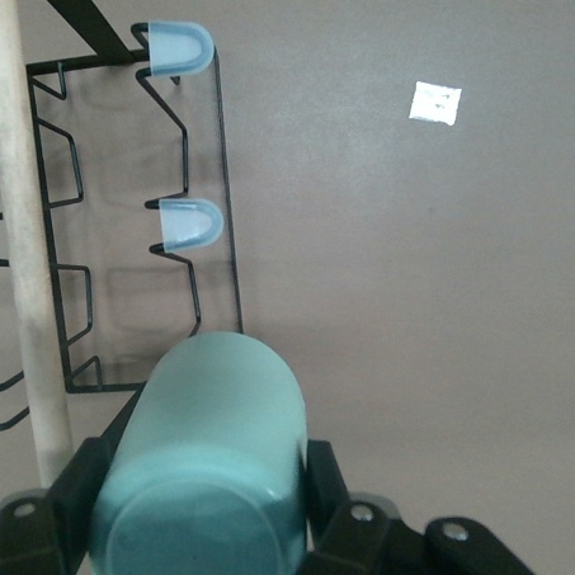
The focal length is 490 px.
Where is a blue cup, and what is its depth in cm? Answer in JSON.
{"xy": [202, 500], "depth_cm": 12.0}
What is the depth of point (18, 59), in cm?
16.3
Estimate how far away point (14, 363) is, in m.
0.363
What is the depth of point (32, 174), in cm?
16.8
